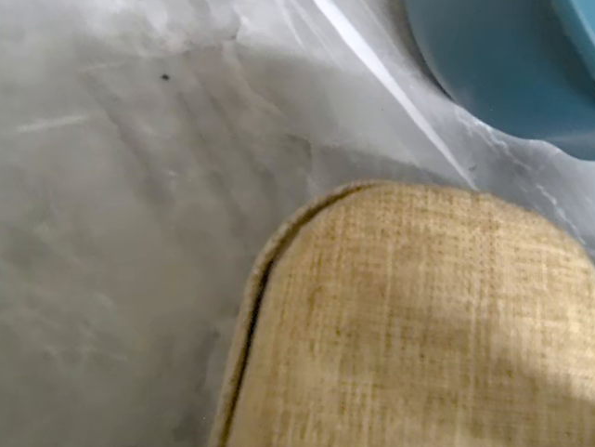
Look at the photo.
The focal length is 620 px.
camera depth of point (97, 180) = 5.4 inches
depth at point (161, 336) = 5.6 inches
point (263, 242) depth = 5.9 inches
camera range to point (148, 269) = 5.5 inches
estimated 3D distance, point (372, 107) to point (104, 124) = 2.6 inches
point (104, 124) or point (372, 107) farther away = Point (372, 107)
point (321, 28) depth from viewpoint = 6.1 inches
